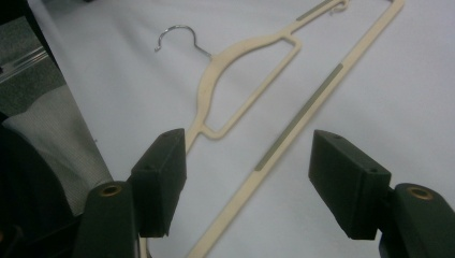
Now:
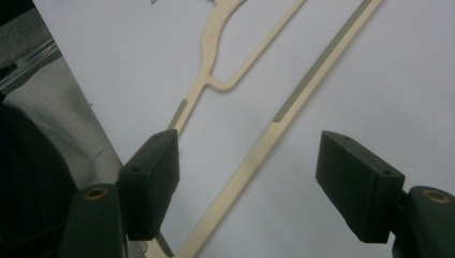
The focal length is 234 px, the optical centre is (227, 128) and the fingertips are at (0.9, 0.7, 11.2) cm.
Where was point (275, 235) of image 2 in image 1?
out of view
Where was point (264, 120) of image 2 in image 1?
[247, 168]
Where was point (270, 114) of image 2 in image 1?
[252, 164]
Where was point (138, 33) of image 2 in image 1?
[142, 78]
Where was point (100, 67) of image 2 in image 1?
[105, 105]
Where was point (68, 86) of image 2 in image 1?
[72, 117]
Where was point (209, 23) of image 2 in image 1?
[205, 76]
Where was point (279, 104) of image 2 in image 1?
[261, 155]
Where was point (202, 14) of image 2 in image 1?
[199, 68]
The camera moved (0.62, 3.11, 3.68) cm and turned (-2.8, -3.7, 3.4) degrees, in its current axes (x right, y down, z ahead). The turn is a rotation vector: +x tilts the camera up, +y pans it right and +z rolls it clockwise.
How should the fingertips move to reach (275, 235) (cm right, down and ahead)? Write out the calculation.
In image 1: out of view, so can't triangulate
Estimated depth ≈ 15.6 cm
Right of the camera = (x - centre x) · depth / focal length = (275 - 227) · 15.6 / 234 = 3.2 cm
Down from the camera = (y - centre y) · depth / focal length = (235 - 128) · 15.6 / 234 = 7.1 cm
From the fingertips = (right, down, depth) - fingertips = (3.2, 7.1, 15.6) - (0.9, 0.7, 11.2) = (2.3, 6.4, 4.4) cm
Between the fingers? no
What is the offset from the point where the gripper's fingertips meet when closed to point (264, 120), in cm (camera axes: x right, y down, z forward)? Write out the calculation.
In image 1: (247, 168)
Lens distortion: small
Without the rotation = (247, 168) rotated by (2.8, 3.7, -3.4) degrees = (264, 155)
Parallax in y = 155 - 120 = 35 px
Pixels from centre = 155 - 128 = 27 px
Depth = (focal length · move down - pixels from centre · move ahead) / parallax = (234 · 3.11 - 27 · 3.68) / 35 = (727.74 - 99.36) / 35 = 628.38 / 35 = 18.0 cm
Right of the camera = (x - centre x) · depth / focal length = (264 - 227) · 18.0 / 234 = 2.8 cm
Down from the camera = (y - centre y) · depth / focal length = (120 - 128) · 18.0 / 234 = -0.6 cm
From the fingertips = (right, down, depth) - fingertips = (2.8, -0.6, 18.0) - (0.9, 0.7, 11.2) = (1.9, -1.3, 6.8) cm
Between the fingers? no
